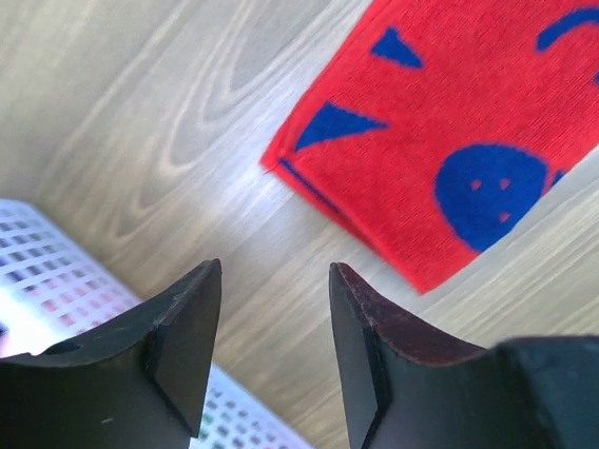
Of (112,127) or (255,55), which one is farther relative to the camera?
(112,127)

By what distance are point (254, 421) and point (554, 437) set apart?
0.245 metres

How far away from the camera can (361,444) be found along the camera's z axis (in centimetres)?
8.6

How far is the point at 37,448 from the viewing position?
0.048 meters

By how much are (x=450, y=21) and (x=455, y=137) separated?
2.19 inches

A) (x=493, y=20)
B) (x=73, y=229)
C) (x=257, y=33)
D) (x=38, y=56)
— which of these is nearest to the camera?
(x=493, y=20)

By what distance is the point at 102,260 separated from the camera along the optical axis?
0.877ft

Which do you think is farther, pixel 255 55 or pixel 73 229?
pixel 73 229

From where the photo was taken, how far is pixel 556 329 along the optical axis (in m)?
0.236

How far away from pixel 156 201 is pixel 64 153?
65 mm

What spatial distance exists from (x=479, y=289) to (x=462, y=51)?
12.8 centimetres

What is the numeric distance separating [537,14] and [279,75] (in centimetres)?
12.6

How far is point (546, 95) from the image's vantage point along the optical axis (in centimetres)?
20.1

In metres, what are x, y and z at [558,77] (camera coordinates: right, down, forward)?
(0.124, -0.070, 0.198)

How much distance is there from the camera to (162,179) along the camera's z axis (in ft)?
0.808

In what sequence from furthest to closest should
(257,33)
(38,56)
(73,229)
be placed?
(73,229), (38,56), (257,33)

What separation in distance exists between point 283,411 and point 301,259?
111 mm

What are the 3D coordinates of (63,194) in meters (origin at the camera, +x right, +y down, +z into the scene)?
(-0.151, -0.019, 0.258)

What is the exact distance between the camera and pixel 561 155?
0.685 feet

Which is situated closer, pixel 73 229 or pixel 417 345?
pixel 417 345

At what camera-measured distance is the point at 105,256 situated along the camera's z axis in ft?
0.873

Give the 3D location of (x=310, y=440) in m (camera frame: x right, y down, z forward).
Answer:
(0.007, 0.147, 0.280)

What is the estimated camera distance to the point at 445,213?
22.4 cm
